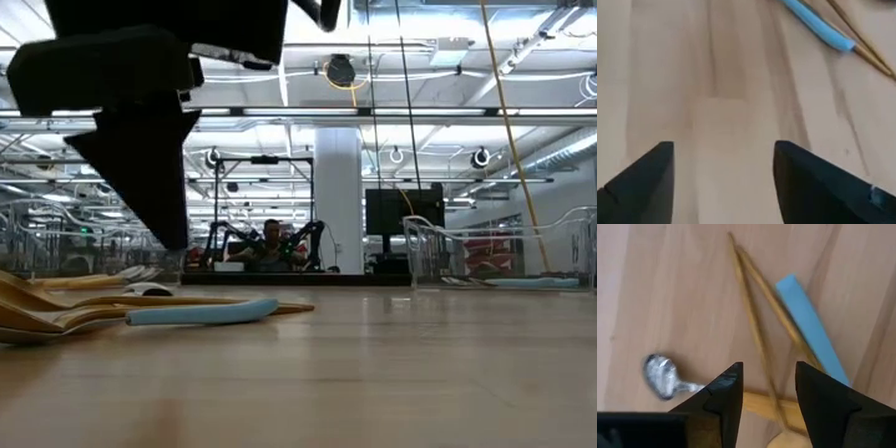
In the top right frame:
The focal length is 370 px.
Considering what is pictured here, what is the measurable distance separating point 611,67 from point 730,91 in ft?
0.300

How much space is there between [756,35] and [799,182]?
0.823ft

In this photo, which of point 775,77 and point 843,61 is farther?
point 843,61

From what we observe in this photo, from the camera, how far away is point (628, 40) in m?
0.268

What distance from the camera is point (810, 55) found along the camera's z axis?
1.122ft

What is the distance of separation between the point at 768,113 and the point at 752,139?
0.029 m

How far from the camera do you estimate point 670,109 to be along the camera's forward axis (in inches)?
10.03

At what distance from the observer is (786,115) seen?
295 mm

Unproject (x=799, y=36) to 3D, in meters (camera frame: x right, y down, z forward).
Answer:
(0.048, -0.070, 0.348)

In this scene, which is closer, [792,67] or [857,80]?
[792,67]

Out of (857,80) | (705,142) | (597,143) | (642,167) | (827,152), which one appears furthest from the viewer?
(857,80)

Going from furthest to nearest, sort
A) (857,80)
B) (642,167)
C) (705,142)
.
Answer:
1. (857,80)
2. (705,142)
3. (642,167)

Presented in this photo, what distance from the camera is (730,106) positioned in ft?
0.909

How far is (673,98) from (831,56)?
0.165m

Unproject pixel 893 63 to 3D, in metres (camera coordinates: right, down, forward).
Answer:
(0.142, -0.049, 0.384)

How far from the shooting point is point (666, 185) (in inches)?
3.41

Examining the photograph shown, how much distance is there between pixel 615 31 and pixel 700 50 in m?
0.068

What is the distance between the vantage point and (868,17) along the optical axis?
407 mm

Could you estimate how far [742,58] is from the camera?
12.06 inches

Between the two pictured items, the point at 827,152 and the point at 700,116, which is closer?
the point at 700,116

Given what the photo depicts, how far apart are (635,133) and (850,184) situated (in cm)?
18.1

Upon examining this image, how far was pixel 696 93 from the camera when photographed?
270 millimetres

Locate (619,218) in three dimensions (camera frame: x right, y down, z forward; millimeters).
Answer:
(-21, 18, 60)
